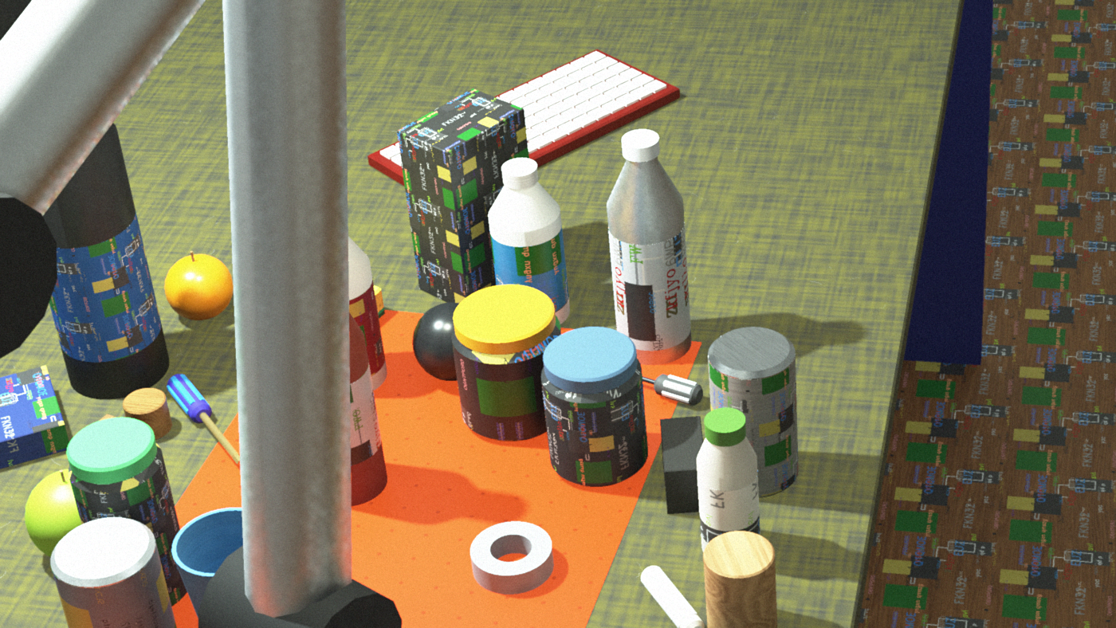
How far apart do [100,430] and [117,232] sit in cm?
25.8

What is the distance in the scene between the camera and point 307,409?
1347 mm

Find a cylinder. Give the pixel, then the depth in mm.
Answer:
[149, 410], 1795 mm

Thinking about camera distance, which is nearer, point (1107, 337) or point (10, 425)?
point (10, 425)

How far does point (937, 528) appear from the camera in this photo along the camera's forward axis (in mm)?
2888

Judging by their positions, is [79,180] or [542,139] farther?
[542,139]

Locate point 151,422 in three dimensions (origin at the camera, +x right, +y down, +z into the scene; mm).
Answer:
(-338, 90, 1800)

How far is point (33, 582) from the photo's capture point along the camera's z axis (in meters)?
1.673

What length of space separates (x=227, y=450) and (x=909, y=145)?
29.54 inches

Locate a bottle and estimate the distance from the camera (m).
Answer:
(649, 254), 1.776 m

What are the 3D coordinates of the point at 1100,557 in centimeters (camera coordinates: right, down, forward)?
(70.5, 31.7, 281.5)

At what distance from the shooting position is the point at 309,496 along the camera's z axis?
1.375m

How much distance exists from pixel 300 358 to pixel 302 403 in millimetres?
32

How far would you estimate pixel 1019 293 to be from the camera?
10.903 feet

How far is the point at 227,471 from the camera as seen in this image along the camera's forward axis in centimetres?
176.7

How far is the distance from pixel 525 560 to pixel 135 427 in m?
0.304

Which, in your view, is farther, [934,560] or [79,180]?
[934,560]

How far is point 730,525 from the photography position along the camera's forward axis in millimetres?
1600

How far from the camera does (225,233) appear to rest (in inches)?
81.71
